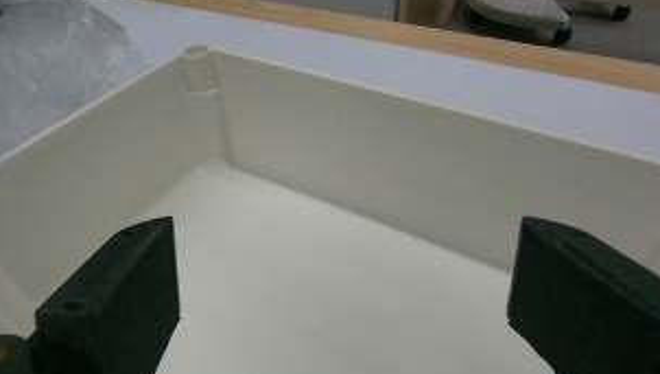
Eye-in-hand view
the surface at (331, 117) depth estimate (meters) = 0.266
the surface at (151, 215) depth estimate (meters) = 0.290
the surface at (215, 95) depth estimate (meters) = 0.300
